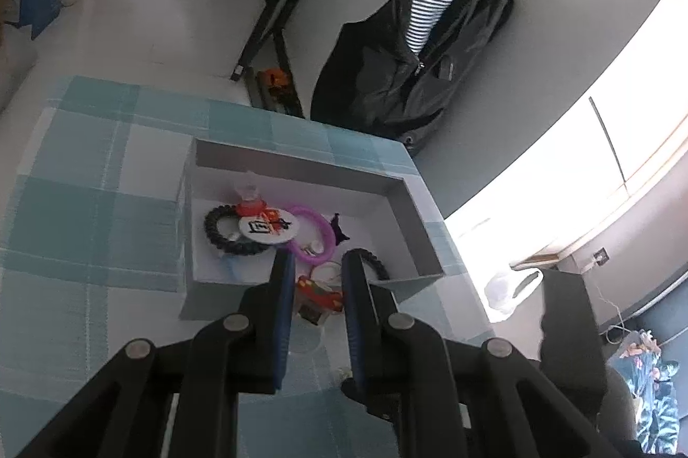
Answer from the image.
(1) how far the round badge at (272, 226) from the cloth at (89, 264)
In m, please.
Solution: ~0.128 m
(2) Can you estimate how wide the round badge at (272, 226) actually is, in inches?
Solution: ~1.7 in
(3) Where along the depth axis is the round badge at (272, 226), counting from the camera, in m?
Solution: ~0.219 m
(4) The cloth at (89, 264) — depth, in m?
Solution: ~0.159 m
